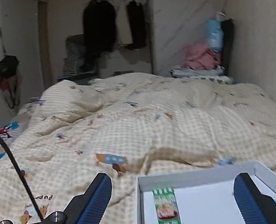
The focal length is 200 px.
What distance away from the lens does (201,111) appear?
0.56 meters

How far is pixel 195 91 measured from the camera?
0.98 m

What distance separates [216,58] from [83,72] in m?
1.54

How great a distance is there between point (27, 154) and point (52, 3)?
8.918 ft

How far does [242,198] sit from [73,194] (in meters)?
0.32

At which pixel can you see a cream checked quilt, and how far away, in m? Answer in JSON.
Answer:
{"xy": [177, 130], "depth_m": 0.477}

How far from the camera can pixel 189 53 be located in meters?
1.63

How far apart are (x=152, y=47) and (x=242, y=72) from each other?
3.725 ft

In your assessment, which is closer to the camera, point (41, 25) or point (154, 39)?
point (154, 39)

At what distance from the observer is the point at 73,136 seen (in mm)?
684

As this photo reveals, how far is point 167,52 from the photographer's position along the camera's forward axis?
213.0 centimetres

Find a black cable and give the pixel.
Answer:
(9, 153)

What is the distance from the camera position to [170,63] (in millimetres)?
2172

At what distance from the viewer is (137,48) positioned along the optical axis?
2.36 m

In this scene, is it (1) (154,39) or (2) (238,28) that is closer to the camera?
(2) (238,28)

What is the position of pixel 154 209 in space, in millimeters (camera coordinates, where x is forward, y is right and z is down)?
(319, 24, 171)

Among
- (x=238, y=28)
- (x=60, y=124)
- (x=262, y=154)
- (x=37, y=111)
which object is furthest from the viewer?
(x=238, y=28)

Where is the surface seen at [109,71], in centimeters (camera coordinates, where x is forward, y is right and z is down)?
(275.4, -41.0, -56.3)

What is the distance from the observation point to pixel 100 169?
15.98 inches

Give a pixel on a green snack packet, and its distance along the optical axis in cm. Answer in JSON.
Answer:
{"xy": [166, 211], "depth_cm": 29.6}
